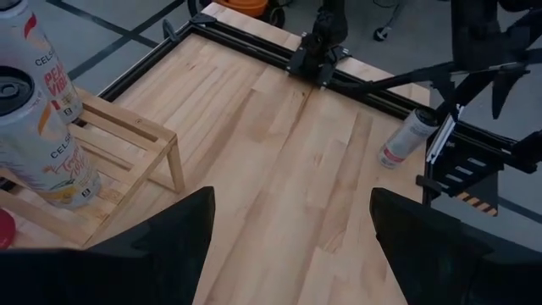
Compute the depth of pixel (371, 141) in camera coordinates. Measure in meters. roughly 0.690 meters
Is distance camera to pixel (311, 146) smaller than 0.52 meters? no
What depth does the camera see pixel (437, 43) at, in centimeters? roughly 274.5 centimeters
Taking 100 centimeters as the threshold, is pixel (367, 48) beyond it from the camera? yes
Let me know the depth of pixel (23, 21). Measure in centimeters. roughly 26.2 centimeters
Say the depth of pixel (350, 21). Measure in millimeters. roughly 2662 millimeters
